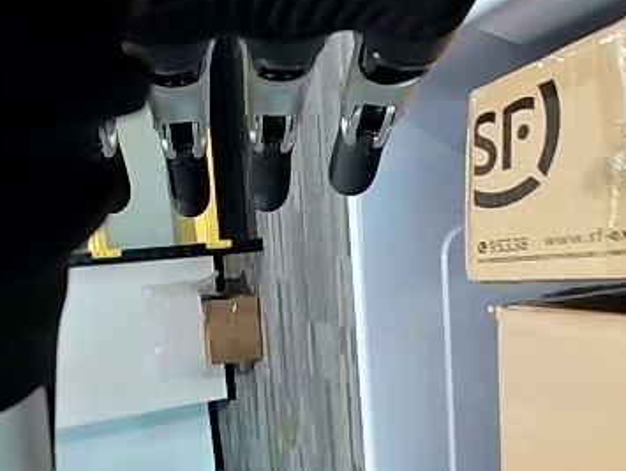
Query: Depth check: which is nearer the camera, the point at x=34, y=353 or the point at x=603, y=410?
A. the point at x=603, y=410 B. the point at x=34, y=353
Result: B
Query: How much larger is the depth of the point at x=524, y=74 than that of the point at x=374, y=7?
A. 16.6 centimeters B. 26.1 centimeters C. 41.1 centimeters
Result: B
Query: How far away from the viewer does the point at x=332, y=337 sit?
A. 128.5 centimeters B. 66.0 centimeters C. 250.2 centimeters
Result: A
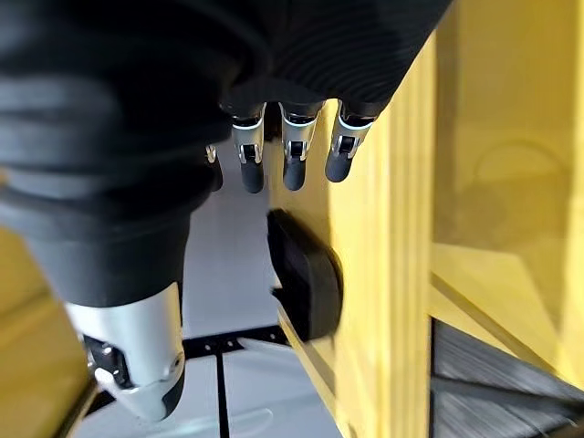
Query: Depth check: which is nearer the camera, the point at x=17, y=161 or the point at x=570, y=377?
A. the point at x=17, y=161 B. the point at x=570, y=377
Result: A
Query: How far away from the viewer does the point at x=535, y=137 sit?
A. 21.9 centimeters B. 40.7 centimeters
Result: B
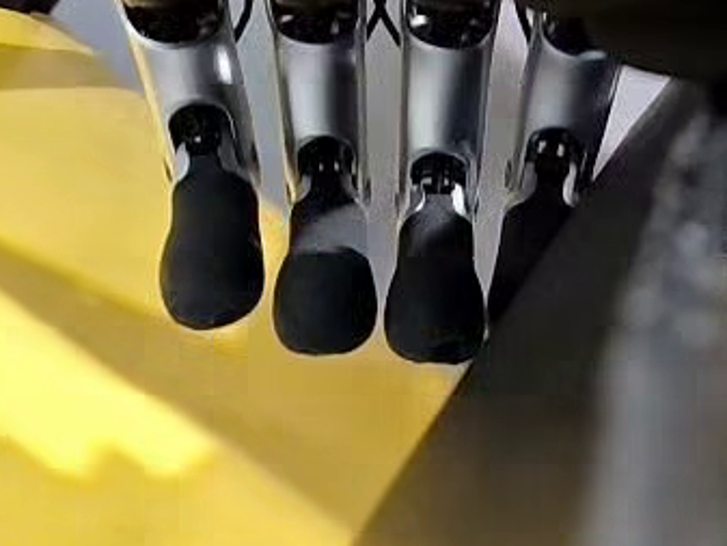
Query: Depth check: which is nearer the camera, the point at x=337, y=193 or the point at x=456, y=430?
A. the point at x=456, y=430 B. the point at x=337, y=193
Result: A
Query: How far away from the viewer does the point at x=572, y=225 sit?
A. 4.2 centimeters B. 6.9 centimeters C. 11.4 centimeters
Result: B
